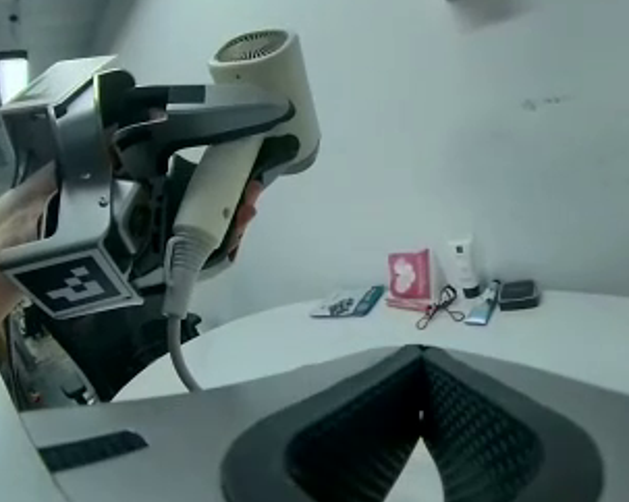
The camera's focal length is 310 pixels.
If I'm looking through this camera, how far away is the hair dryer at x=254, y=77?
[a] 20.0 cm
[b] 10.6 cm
a
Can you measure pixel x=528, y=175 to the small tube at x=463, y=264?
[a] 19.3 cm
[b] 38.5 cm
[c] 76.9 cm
a
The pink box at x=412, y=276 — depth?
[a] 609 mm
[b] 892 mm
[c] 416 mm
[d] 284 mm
a
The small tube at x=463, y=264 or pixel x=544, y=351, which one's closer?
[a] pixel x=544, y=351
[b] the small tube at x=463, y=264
a
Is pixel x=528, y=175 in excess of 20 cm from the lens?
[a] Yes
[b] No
a
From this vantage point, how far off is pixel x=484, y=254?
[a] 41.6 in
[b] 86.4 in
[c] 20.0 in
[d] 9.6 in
c
